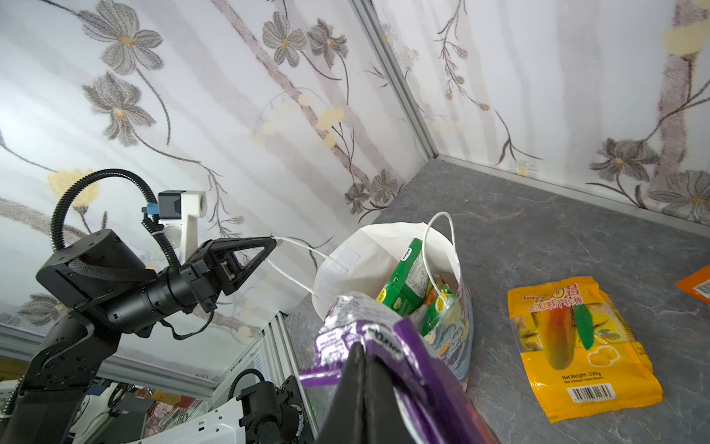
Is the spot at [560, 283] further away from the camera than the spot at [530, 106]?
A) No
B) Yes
A

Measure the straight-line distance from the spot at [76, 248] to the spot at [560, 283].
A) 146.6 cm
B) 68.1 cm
B

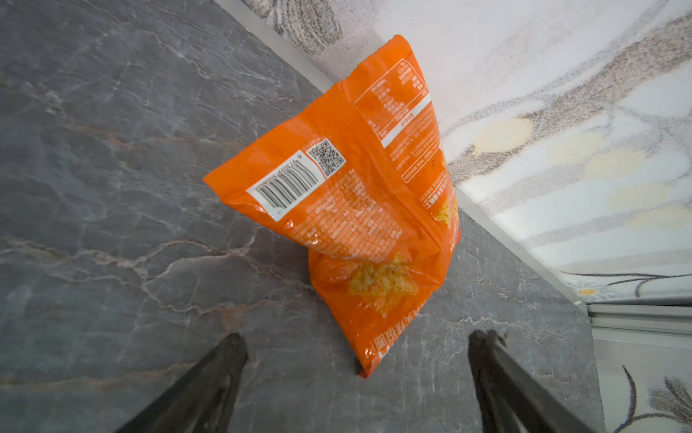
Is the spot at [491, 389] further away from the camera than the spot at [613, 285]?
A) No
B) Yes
A

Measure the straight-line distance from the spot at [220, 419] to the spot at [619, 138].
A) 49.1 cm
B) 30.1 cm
B

